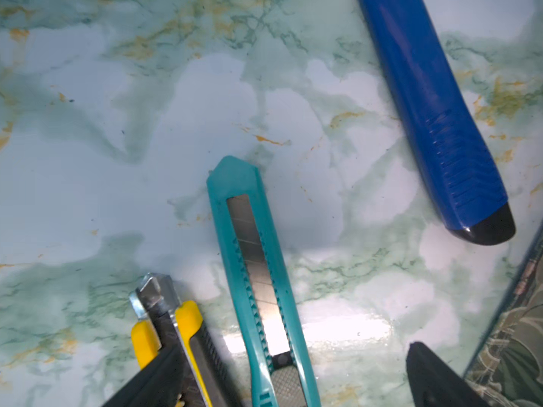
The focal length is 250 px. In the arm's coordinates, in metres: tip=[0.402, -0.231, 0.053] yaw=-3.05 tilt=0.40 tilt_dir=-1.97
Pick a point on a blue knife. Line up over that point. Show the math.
Blue knife: pixel (438, 130)
Spot straight below the gripper: (280, 319)
Error right in the image: about 0.077 m
Error up in the image: about 0.083 m
Image right, in the arm's axes = (cos(yaw), sin(yaw)) = (cos(-3.05), sin(-3.05)) = (-0.996, -0.091)
Image up, in the arm's axes = (-sin(yaw), cos(yaw)) = (0.091, -0.996)
Move = error right * image right + error up * image up = 0.077 * (-0.996, -0.091) + 0.083 * (0.091, -0.996) = (-0.069, -0.090) m
Goal = tip + move = (0.402, -0.231) + (-0.069, -0.090) = (0.333, -0.321) m
Distance to move = sqrt((-0.069)^2 + (-0.090)^2) = 0.113 m
Lined up before moving (within 0.02 m)? 0.113 >= 0.02, so no
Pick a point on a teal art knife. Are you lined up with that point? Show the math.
Teal art knife: pixel (260, 298)
Spot straight below the gripper: (280, 319)
Error right in the image: about -0.009 m
Error up in the image: about 0.010 m
Image right, in the arm's axes = (cos(yaw), sin(yaw)) = (cos(-3.05), sin(-3.05)) = (-0.996, -0.091)
Image up, in the arm's axes = (-sin(yaw), cos(yaw)) = (0.091, -0.996)
Move = error right * image right + error up * image up = -0.009 * (-0.996, -0.091) + 0.010 * (0.091, -0.996) = (0.010, -0.009) m
Goal = tip + move = (0.402, -0.231) + (0.010, -0.009) = (0.412, -0.240) m
Distance to move = sqrt(0.010^2 + (-0.009)^2) = 0.013 m
Lined up (within 0.02 m)? 0.013 < 0.02, so yes
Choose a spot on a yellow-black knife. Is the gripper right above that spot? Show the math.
Yellow-black knife: pixel (191, 352)
Spot straight below the gripper: (280, 319)
Error right in the image: about -0.041 m
Error up in the image: about -0.010 m
Image right, in the arm's axes = (cos(yaw), sin(yaw)) = (cos(-3.05), sin(-3.05)) = (-0.996, -0.091)
Image up, in the arm's axes = (-sin(yaw), cos(yaw)) = (0.091, -0.996)
Move = error right * image right + error up * image up = -0.041 * (-0.996, -0.091) + (-0.010) * (0.091, -0.996) = (0.040, 0.014) m
Goal = tip + move = (0.402, -0.231) + (0.040, 0.014) = (0.442, -0.217) m
Distance to move = sqrt(0.040^2 + 0.014^2) = 0.042 m
Lined up (within 0.02 m)? 0.042 >= 0.02, so no
